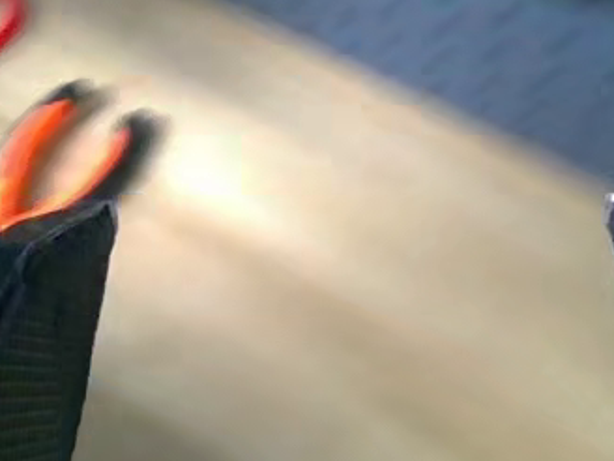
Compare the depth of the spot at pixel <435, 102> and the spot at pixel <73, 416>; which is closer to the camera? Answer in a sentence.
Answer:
The spot at pixel <73, 416> is in front.
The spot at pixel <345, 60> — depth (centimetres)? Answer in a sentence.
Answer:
The spot at pixel <345, 60> sits about 37.1 cm away.
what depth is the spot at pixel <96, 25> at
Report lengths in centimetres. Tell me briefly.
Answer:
About 38.7 cm.
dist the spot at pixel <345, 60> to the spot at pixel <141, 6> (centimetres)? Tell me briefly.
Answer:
Approximately 11.7 cm.
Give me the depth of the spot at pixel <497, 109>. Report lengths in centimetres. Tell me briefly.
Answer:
34.9 cm.
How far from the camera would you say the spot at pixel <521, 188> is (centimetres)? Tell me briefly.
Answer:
About 34.3 cm from the camera.
